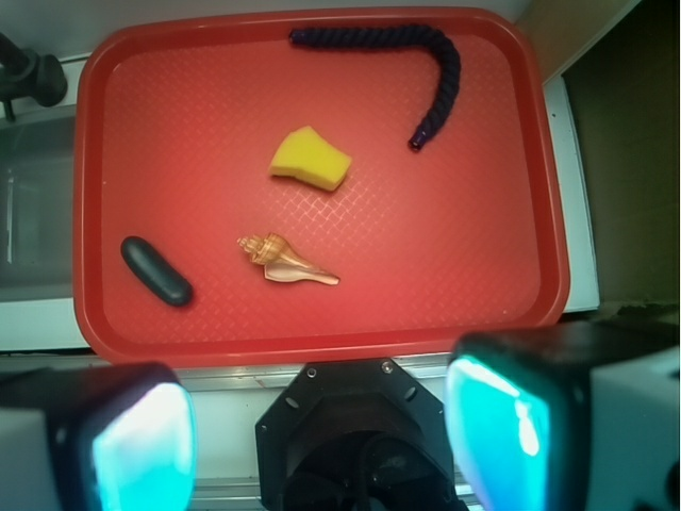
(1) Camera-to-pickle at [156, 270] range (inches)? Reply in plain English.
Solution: The depth is 11.0 inches.
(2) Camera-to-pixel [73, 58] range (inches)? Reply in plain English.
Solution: The depth is 12.4 inches.
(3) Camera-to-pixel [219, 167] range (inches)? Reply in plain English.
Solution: The depth is 11.8 inches.
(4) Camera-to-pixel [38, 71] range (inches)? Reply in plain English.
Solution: The depth is 11.1 inches.
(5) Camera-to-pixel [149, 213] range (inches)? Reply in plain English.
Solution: The depth is 11.7 inches.
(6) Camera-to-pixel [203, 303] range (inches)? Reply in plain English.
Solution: The depth is 11.4 inches.
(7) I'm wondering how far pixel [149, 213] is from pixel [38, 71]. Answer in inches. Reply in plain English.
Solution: roughly 6.5 inches
